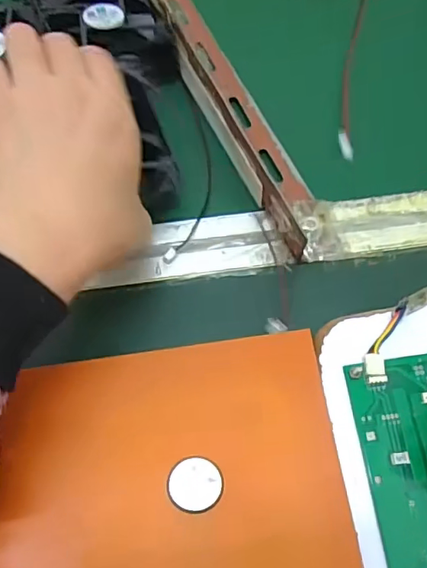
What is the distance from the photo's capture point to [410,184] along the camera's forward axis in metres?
0.541

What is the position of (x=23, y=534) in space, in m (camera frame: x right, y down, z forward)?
(-0.098, 0.129, 0.256)

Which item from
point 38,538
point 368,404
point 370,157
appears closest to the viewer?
point 38,538

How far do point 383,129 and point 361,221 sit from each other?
8.68 inches

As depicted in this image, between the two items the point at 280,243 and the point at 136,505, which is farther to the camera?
the point at 280,243

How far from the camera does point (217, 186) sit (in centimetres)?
39.0

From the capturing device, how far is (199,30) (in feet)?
1.478

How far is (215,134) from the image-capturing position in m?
0.406

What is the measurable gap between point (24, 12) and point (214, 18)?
193 mm

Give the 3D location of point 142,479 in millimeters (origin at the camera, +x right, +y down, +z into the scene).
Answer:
(-38, 105, 269)

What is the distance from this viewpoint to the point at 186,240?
0.361 metres

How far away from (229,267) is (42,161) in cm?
14.2

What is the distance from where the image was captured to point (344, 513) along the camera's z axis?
0.262 meters

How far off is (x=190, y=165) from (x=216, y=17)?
23.3cm

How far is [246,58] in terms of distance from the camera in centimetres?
56.8

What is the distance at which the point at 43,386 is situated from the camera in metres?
0.280

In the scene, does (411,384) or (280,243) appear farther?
(280,243)

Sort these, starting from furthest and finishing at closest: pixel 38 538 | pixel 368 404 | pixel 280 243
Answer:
pixel 280 243 → pixel 368 404 → pixel 38 538

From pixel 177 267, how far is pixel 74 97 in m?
0.119

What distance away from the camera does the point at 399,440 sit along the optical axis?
0.924ft

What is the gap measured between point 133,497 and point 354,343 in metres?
0.155

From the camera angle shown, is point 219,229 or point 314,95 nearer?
point 219,229

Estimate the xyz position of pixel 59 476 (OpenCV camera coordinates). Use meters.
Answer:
(-0.081, 0.102, 0.267)
